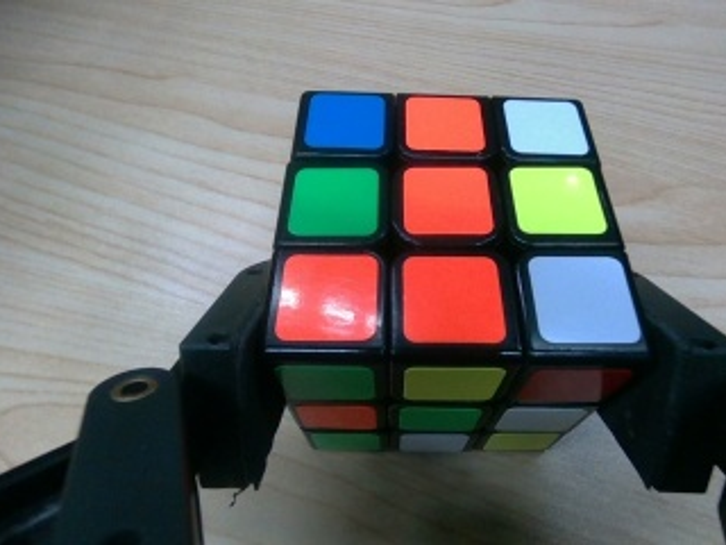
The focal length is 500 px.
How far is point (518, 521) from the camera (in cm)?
10.7
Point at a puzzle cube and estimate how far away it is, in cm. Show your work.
Position in the image: (450, 228)
Edges: (273, 271), (629, 271)
Size in the image = 629 - 273 = 356 px
True size ≈ 5.0 cm
Distance = focal length × true size / size in the image = 500 × 5.0 / 356 = 7.0 cm
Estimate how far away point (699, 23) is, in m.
0.209
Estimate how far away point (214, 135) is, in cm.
17.2
